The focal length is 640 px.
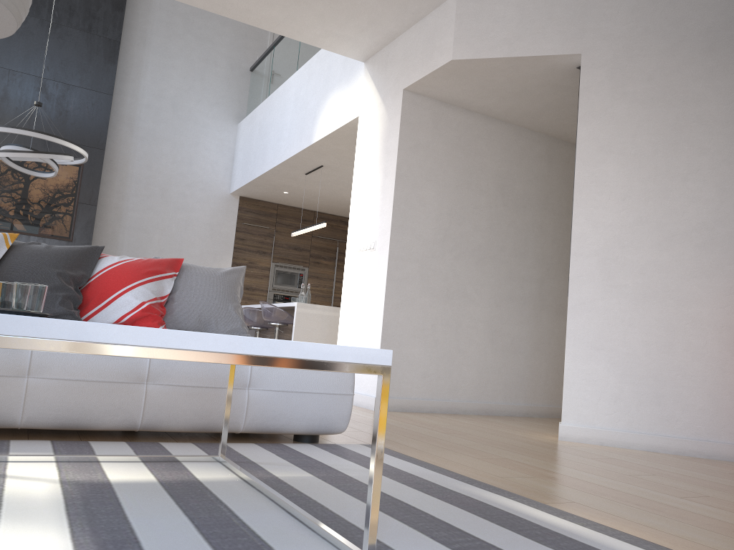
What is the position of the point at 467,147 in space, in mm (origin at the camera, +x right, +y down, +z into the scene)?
(836, -1062, 5279)

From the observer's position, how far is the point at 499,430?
4.16 m

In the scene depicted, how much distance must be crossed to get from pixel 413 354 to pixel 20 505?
11.9 feet

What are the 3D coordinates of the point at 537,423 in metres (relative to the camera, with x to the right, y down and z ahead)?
(1.30, 1.14, 4.87)

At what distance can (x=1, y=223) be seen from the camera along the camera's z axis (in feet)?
24.7

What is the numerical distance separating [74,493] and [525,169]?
186 inches

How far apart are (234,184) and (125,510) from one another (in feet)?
25.9

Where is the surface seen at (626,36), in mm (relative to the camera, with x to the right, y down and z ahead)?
(1678, -1548, 4116)

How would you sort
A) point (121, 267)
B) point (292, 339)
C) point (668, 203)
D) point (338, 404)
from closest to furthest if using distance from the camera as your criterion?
point (338, 404)
point (121, 267)
point (668, 203)
point (292, 339)

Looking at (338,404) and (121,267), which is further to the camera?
(121,267)

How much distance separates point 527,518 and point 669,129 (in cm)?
306

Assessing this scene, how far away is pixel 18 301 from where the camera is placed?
158 cm

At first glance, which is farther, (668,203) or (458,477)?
(668,203)

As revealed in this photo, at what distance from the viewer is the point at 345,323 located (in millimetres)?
5348

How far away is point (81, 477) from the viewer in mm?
1789

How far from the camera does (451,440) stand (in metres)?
3.43

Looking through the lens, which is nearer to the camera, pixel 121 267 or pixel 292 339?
pixel 121 267

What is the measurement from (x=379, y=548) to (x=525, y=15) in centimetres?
392

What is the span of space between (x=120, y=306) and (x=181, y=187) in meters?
6.21

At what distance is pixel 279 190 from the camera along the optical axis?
8755mm

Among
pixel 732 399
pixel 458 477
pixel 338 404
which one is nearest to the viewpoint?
pixel 458 477

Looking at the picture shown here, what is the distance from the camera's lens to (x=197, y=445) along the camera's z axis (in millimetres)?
2486

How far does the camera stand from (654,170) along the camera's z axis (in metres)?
3.95
